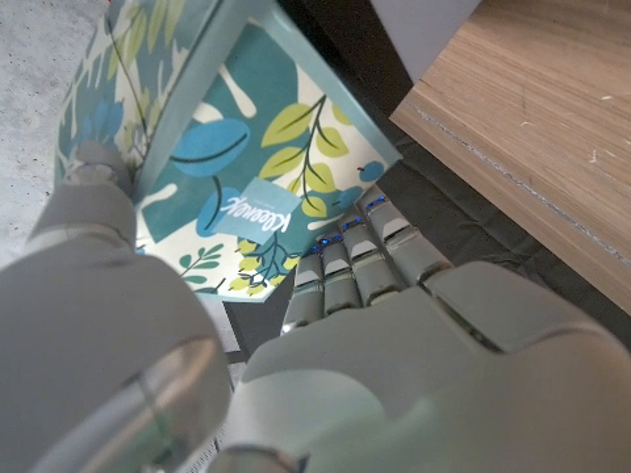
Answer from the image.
- What is the Euclidean distance between the point at (21, 230) and the point at (563, 20)?
(A) 28.2 inches (B) 45.8 inches
- (B)
- the depth at the point at (88, 21)?
(A) 25.8 inches (B) 41.2 inches
- (A)
- Checking: how far is the point at (16, 168) from my camera right now?
(A) 59.5 inches (B) 29.7 inches
- (B)
- At what distance from the camera does the point at (21, 230) appear?
(A) 33.4 inches (B) 70.8 inches
- (A)
- Say the depth of the point at (33, 92).
(A) 26.9 inches (B) 12.3 inches
- (A)
- How far is it from the point at (523, 160) over to the point at (4, 82)?
(A) 122.3 inches (B) 20.8 inches (C) 37.5 inches (D) 67.7 inches
- (C)
- Could you work out the distance between the point at (88, 21) and the point at (33, 92)?
(A) 4.9 inches (B) 11.4 inches (C) 7.4 inches
- (C)
- Is the camera closer to the point at (523, 160) than to the point at (563, 20)?
(A) Yes (B) No
- (B)
